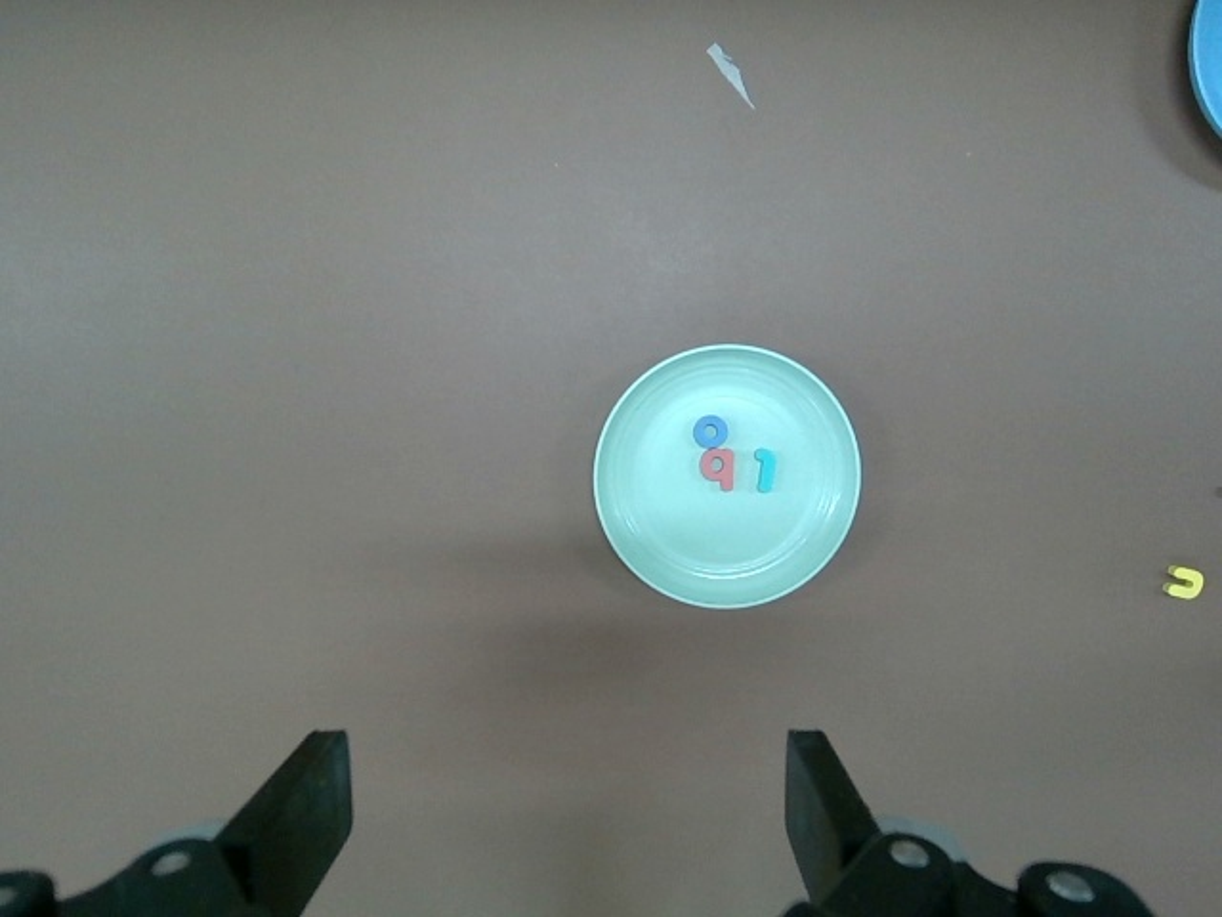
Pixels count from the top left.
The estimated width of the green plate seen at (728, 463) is 20 centimetres.
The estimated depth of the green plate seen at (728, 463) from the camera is 56 centimetres.
